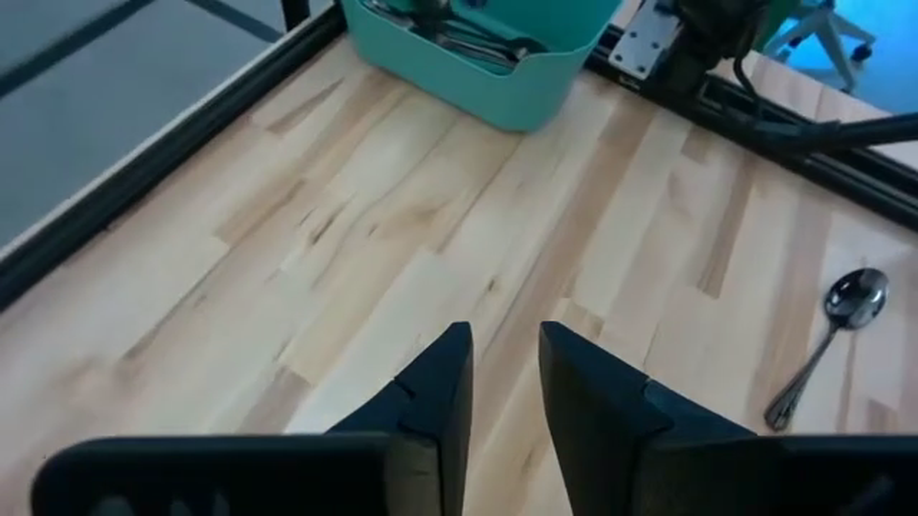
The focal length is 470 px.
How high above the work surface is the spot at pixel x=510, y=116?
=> around 2.7 cm
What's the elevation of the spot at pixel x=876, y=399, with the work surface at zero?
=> around 0.0 cm
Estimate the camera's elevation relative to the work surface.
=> around 36.9 cm
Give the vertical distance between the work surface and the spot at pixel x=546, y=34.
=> around 2.2 cm
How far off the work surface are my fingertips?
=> around 26.5 cm
